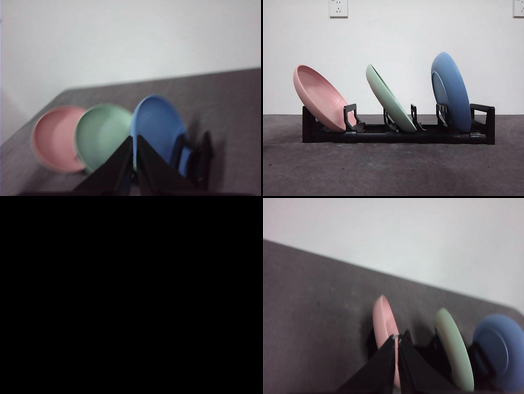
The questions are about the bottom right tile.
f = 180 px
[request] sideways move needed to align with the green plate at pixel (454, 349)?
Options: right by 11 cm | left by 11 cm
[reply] right by 11 cm
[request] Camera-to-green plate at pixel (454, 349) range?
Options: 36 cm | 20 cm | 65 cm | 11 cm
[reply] 36 cm
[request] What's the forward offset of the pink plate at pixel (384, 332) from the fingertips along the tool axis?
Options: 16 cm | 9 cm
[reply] 16 cm
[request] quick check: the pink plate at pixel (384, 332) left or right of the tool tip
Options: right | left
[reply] left
